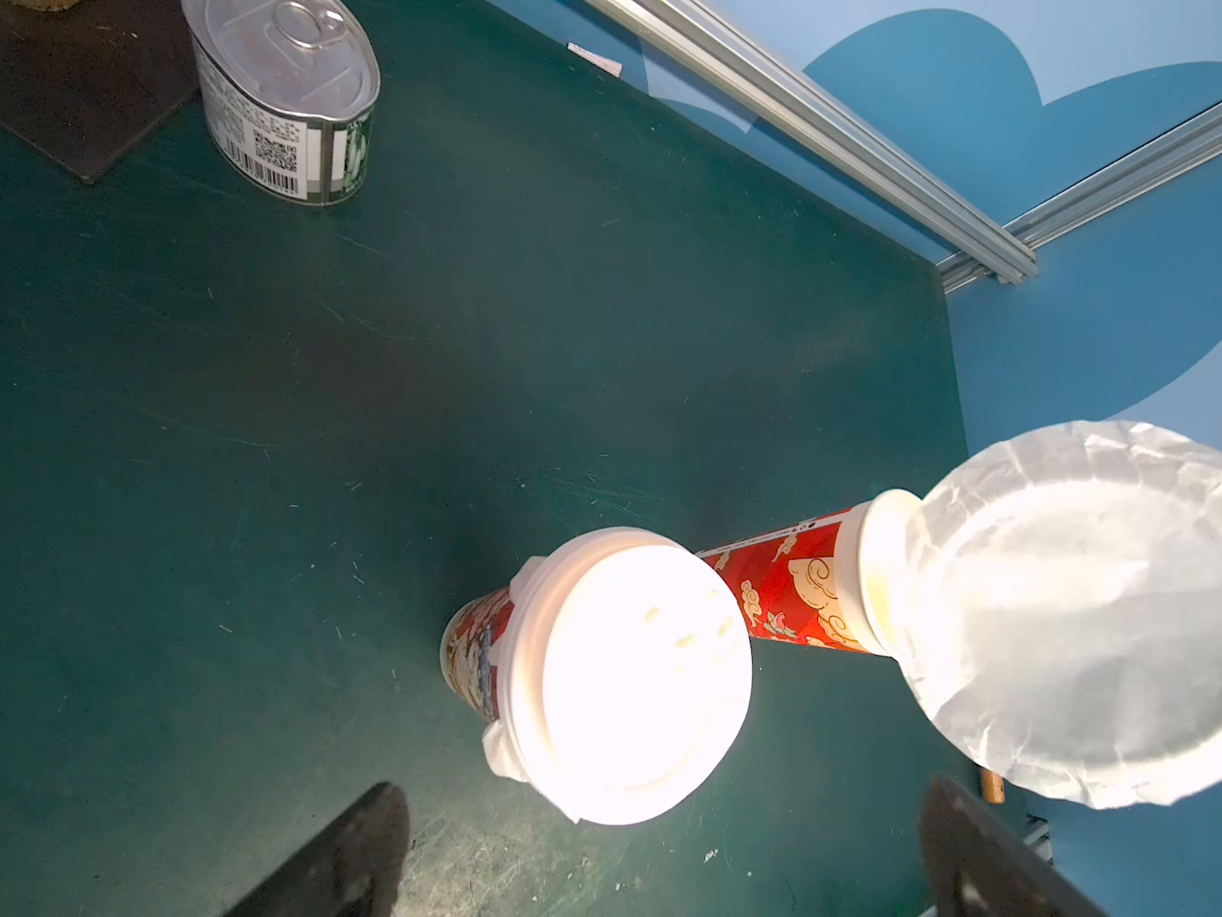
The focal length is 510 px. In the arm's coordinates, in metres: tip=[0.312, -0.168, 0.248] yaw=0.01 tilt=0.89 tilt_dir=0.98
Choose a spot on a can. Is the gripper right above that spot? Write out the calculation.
Can: at (288, 111)
Going straight down, the gripper lands at: (532, 727)
Gap right in the picture ≈ -0.089 m
Gap up in the picture ≈ 0.237 m
Picture right, in the arm's axes = (cos(yaw), sin(yaw)) = (cos(0.01), sin(0.01)) = (1.000, 0.010)
Picture up, in the arm's axes = (-sin(yaw), cos(yaw)) = (-0.010, 1.000)
Move = gap right · picture right + gap up · picture up = -0.089 · (1.000, 0.010) + 0.237 · (-0.010, 1.000) = (-0.091, 0.236) m
Goal = tip + move = (0.312, -0.168) + (-0.091, 0.236) = (0.221, 0.068) m
Length of the move = √((-0.091)² + 0.236²) = 0.253 m
Lined up (within 0.02 m)? 0.253 ≥ 0.02, so no
